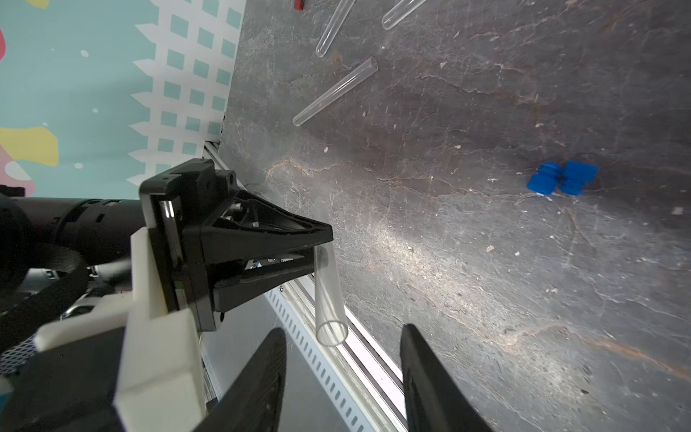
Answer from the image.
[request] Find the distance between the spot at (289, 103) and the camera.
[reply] 39.4 centimeters
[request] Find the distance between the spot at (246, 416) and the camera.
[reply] 6.7 centimeters
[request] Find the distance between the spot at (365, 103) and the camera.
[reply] 29.3 centimeters
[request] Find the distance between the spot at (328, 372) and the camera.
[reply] 34.5 centimeters
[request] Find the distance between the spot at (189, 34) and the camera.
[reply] 51.1 centimeters
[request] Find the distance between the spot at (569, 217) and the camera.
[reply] 17.5 centimeters
